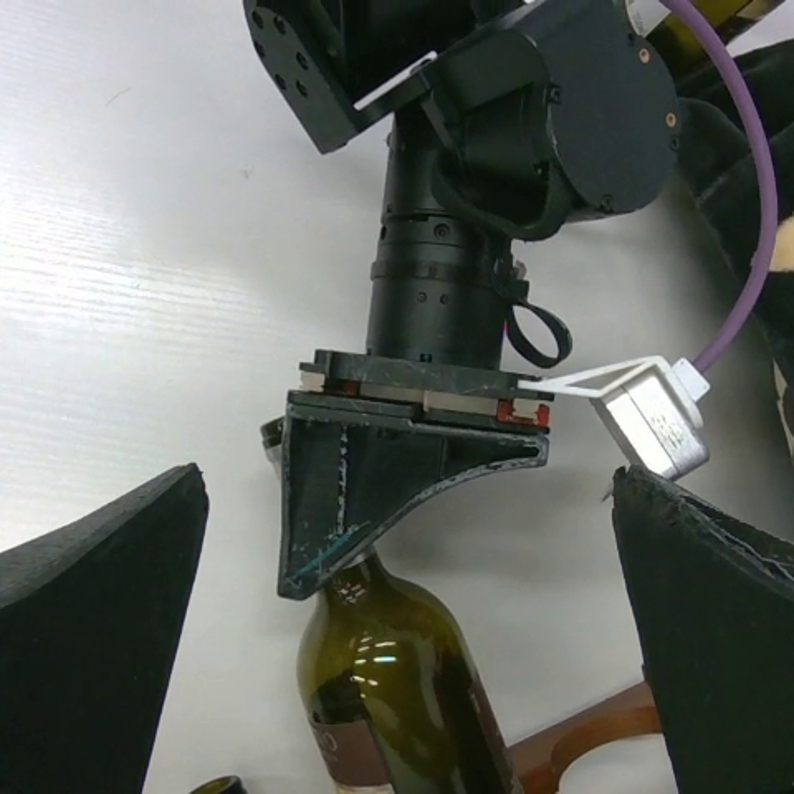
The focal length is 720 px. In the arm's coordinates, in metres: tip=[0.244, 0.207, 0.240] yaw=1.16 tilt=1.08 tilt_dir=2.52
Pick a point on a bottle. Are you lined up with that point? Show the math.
Bottle: pixel (406, 731)
Where the gripper would land if lowered straight down: (283, 492)
Error right in the image ≈ 0.048 m
Error up in the image ≈ -0.092 m
Image right, in the arm's axes = (cos(yaw), sin(yaw)) = (cos(1.16), sin(1.16)) = (0.399, 0.917)
Image up, in the arm's axes = (-sin(yaw), cos(yaw)) = (-0.917, 0.399)
Move = error right · image right + error up · image up = 0.048 · (0.399, 0.917) + (-0.092) · (-0.917, 0.399) = (0.104, 0.007) m
New position = tip + move = (0.244, 0.207) + (0.104, 0.007) = (0.348, 0.214) m
Distance to move = √(0.104² + 0.007²) = 0.104 m
Lined up (within 0.02 m)? 0.104 ≥ 0.02, so no
